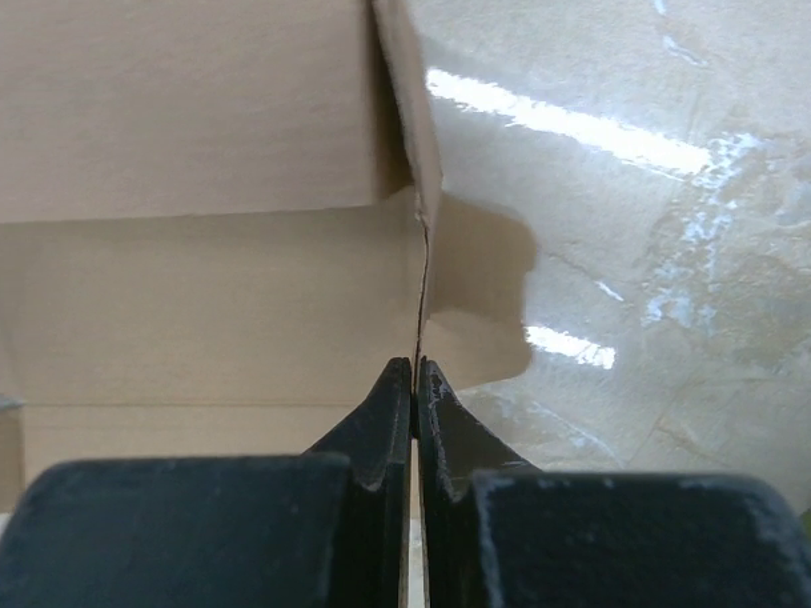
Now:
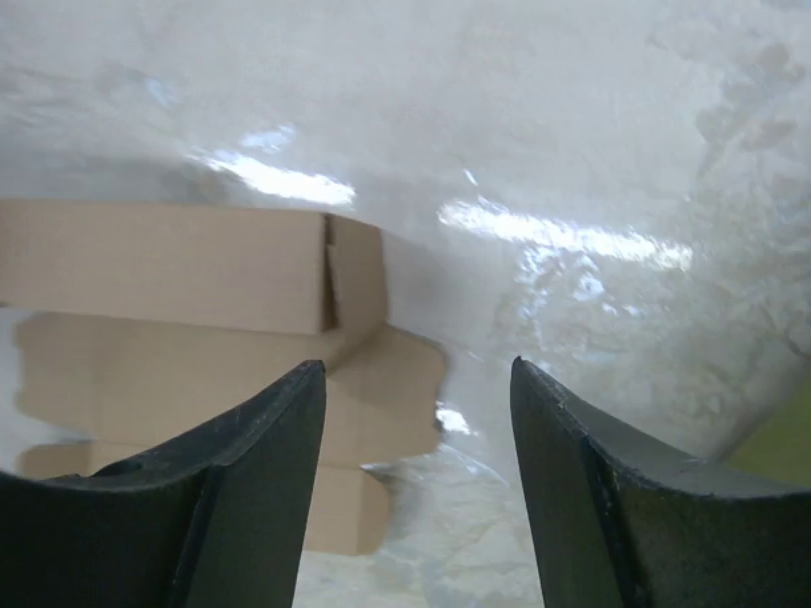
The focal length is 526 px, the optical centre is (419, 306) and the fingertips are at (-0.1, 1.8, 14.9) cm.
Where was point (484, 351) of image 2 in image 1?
[623, 284]
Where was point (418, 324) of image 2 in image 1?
[541, 234]
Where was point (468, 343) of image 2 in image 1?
[602, 270]
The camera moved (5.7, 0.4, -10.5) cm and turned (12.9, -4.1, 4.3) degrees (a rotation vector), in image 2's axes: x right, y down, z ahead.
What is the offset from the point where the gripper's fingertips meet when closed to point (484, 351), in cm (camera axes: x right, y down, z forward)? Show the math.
In image 1: (623, 284)
Lens distortion: small
Corrected for the turn = (623, 284) rotated by (-12.9, 4.1, -4.3) degrees = (673, 387)
Disparity in x = 673 - 484 = 189 px
Pixels from centre = 673 - 419 = 254 px
Depth = (focal length * move right - pixels from centre * move ahead) / disparity = (526 * 5.7 - 254 * (-10.5)) / 189 = (2998.2 - (-2667)) / 189 = 5665.2 / 189 = 30.0 cm
Right of the camera = (x - centre x) * depth / focal length = (484 - 419) * 30.0 / 526 = 3.7 cm
Down from the camera = (y - centre y) * depth / focal length = (351 - 306) * 30.0 / 526 = 2.6 cm
From the fingertips = (right, down, depth) - fingertips = (3.7, 2.6, 30.0) - (-0.1, 1.8, 14.9) = (3.8, 0.8, 15.1) cm
Between the fingers? no
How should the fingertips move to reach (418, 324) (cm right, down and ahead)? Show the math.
In image 1: (541, 234)
Lens distortion: small
Corrected for the turn = (541, 234) rotated by (-12.9, 4.1, -4.3) degrees = (579, 342)
Disparity in x = 579 - 418 = 161 px
Pixels from centre = 579 - 419 = 160 px
Depth = (focal length * move right - pixels from centre * move ahead) / disparity = (526 * 5.7 - 160 * (-10.5)) / 161 = (2998.2 - (-1680)) / 161 = 4678.2 / 161 = 29.1 cm
Right of the camera = (x - centre x) * depth / focal length = (418 - 419) * 29.1 / 526 = -0.1 cm
Down from the camera = (y - centre y) * depth / focal length = (324 - 306) * 29.1 / 526 = 1.0 cm
From the fingertips = (right, down, depth) - fingertips = (-0.1, 1.0, 29.1) - (-0.1, 1.8, 14.9) = (0.0, -0.8, 14.2) cm
Between the fingers? no
